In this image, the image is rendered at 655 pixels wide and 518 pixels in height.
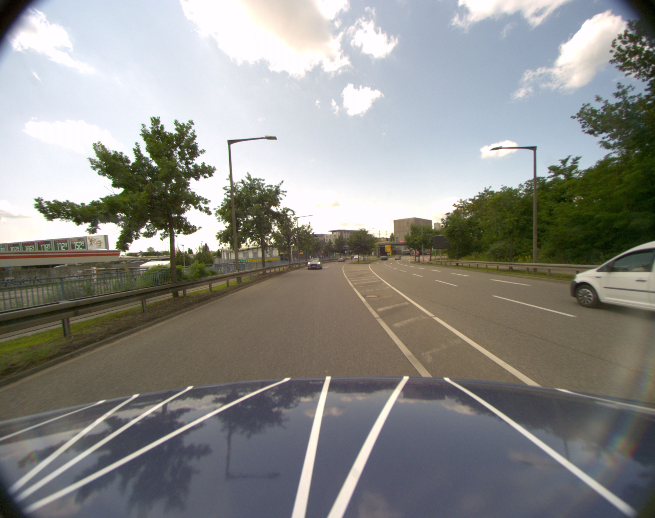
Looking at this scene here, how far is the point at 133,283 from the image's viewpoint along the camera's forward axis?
10.5m

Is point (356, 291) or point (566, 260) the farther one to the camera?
point (566, 260)

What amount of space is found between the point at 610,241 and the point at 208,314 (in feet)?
84.7

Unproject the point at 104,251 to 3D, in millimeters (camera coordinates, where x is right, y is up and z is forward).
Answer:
(-15656, 678, 16048)

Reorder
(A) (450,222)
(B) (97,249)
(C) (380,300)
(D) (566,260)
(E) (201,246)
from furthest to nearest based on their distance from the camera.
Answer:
(E) (201,246) → (A) (450,222) → (D) (566,260) → (B) (97,249) → (C) (380,300)

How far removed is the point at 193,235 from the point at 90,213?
416cm

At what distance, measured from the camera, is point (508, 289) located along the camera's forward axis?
10.9m

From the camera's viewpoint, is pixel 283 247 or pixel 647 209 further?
pixel 283 247

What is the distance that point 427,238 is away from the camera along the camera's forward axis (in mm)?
42014

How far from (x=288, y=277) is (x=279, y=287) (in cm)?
733

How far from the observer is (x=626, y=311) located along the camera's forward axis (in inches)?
207

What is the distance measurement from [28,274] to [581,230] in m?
94.5

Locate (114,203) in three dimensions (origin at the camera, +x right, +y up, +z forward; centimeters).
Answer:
(-538, 144, 578)

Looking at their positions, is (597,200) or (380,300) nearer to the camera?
(380,300)

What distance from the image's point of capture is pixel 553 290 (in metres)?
10.4

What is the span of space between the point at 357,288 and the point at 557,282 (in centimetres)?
1056

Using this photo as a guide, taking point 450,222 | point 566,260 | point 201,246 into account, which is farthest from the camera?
point 201,246

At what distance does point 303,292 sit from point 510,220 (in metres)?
18.4

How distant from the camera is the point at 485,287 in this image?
38.8ft

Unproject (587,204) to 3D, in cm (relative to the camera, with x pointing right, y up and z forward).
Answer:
(1990, 435, 1768)

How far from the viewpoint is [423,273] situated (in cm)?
2323

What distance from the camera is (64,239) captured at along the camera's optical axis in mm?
17213

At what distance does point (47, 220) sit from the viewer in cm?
550
